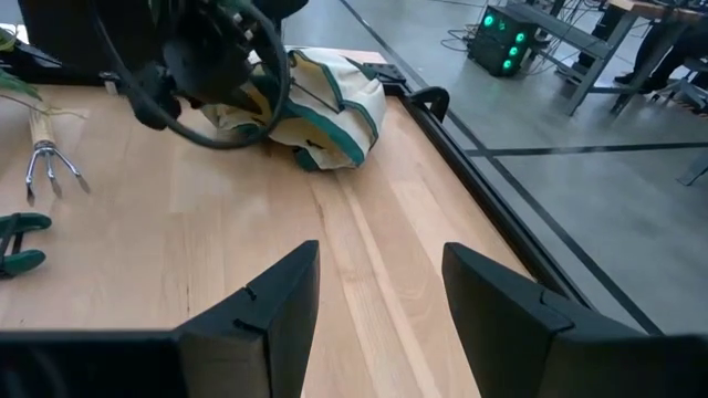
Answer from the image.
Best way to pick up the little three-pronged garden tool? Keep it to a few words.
grip the handle, avoid the prongs
Please report the distance between the lens and the bag at [343, 113]. Roughly is fine.
400 mm
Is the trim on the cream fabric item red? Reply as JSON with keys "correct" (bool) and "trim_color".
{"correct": false, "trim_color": "green"}
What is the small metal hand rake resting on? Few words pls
on the wooden tabletop
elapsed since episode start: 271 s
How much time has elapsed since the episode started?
271 s have elapsed since the episode started.
If I'm looking through this camera, how far away is the spot at [595, 285]? Roughly is fine.
1544 mm
From the camera, how far is the spot at [278, 208]? Roughly is fine.
362 mm
